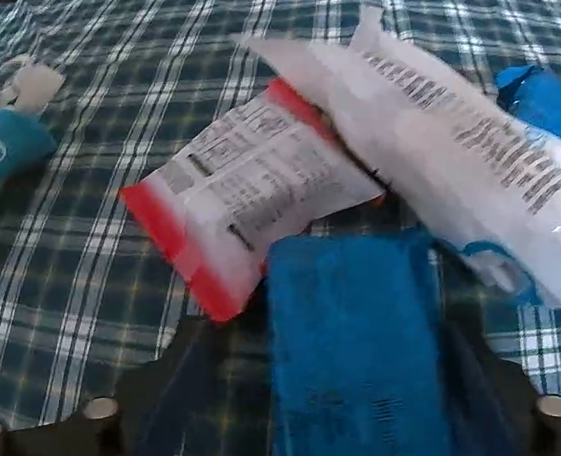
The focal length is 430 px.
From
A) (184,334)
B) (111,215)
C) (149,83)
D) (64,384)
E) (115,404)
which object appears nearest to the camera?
(115,404)

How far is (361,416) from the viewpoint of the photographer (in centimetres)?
9.0

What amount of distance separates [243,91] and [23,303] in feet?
0.419

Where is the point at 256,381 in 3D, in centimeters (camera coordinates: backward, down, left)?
(-11.9, 4.4, 0.8)

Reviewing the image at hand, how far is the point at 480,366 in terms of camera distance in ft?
0.275

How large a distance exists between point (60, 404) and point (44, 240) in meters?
0.066

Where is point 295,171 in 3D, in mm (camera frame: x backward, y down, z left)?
(-134, -18, -5)

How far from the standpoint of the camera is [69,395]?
0.397 ft

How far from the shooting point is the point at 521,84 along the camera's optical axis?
0.146 m

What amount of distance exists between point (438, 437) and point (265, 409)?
0.163ft

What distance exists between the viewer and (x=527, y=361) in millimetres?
111

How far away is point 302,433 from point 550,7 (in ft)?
0.927

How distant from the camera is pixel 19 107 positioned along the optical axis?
14.6cm

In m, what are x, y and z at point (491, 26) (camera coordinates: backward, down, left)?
(-0.200, -0.113, -0.116)

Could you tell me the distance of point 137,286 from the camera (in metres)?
0.139

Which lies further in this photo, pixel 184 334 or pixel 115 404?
pixel 184 334

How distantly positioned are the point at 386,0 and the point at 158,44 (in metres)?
0.133

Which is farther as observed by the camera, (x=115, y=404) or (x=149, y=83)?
(x=149, y=83)

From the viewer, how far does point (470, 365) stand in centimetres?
8.8

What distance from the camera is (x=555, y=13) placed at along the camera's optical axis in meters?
0.208

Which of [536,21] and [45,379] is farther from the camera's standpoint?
[536,21]

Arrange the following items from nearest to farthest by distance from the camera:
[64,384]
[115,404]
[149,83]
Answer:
[115,404] → [64,384] → [149,83]

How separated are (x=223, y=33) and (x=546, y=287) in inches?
7.70
